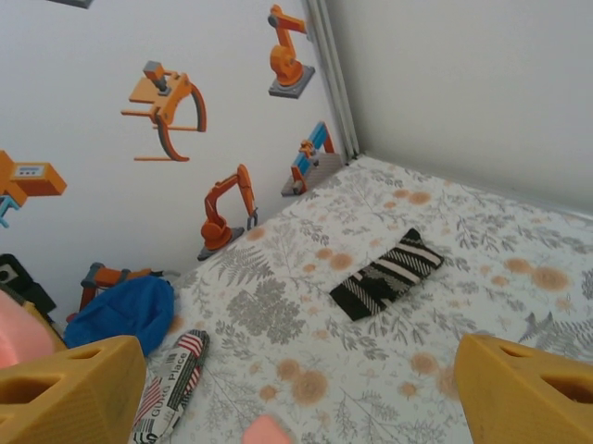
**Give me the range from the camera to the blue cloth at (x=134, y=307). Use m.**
0.663 meters

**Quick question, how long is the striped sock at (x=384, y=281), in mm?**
160 millimeters

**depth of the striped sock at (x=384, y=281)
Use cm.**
53.8 centimeters

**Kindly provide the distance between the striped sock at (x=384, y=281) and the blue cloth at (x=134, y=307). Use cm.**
44.8 centimeters

